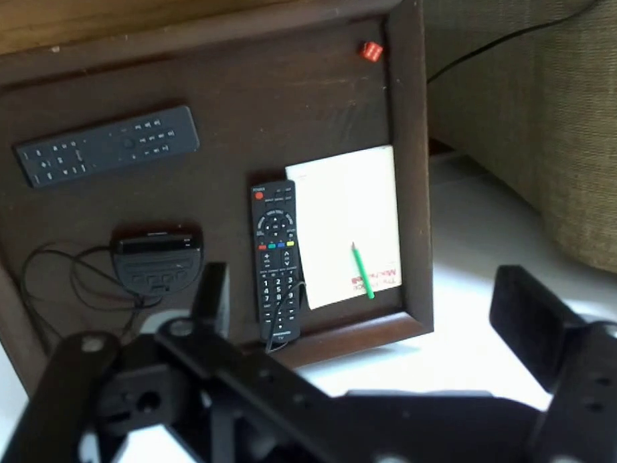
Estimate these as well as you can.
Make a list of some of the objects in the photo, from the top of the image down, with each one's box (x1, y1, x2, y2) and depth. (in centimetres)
- red die: [361, 41, 383, 62]; 49.6 cm
- black remote control: [15, 106, 199, 187]; 48.0 cm
- white notepad: [286, 145, 402, 309]; 56.6 cm
- black remote control: [251, 181, 300, 344]; 55.2 cm

